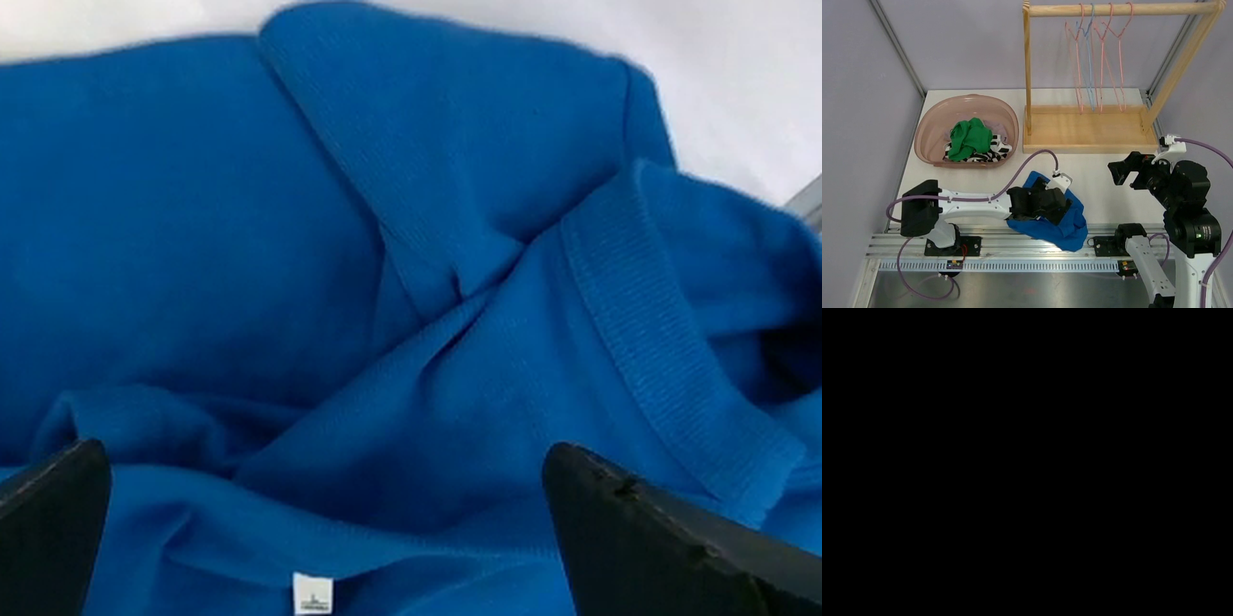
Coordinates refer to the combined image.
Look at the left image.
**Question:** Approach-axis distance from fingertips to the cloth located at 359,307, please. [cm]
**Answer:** 8.4 cm.

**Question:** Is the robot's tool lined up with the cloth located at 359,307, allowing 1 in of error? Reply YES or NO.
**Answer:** NO.

